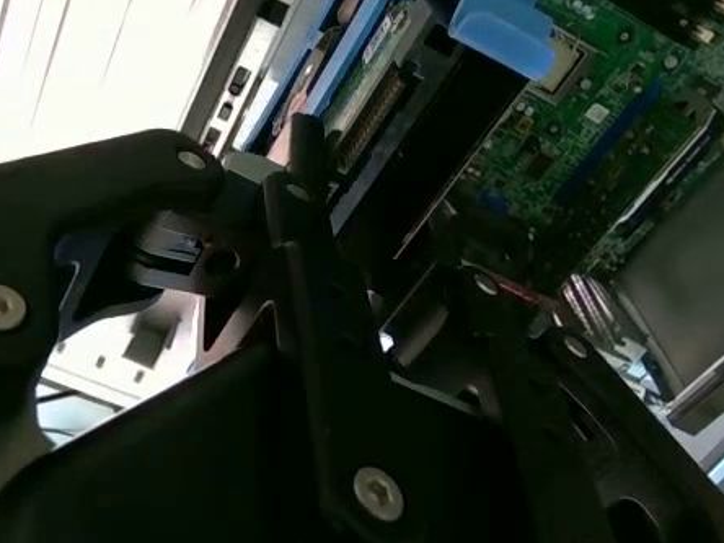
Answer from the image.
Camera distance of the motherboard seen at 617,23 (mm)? 427 millimetres
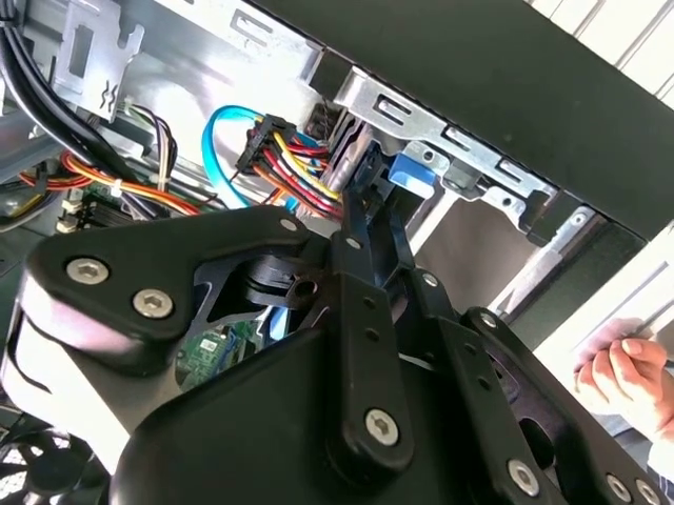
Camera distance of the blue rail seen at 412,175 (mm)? 146 millimetres
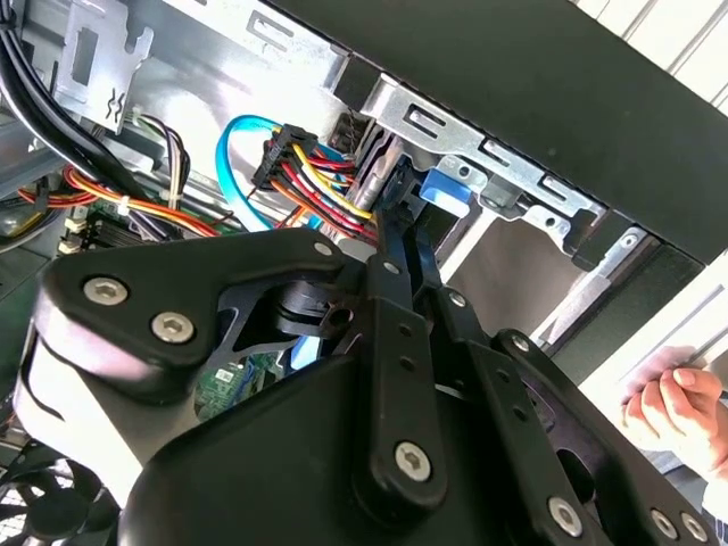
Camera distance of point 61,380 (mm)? 70 millimetres
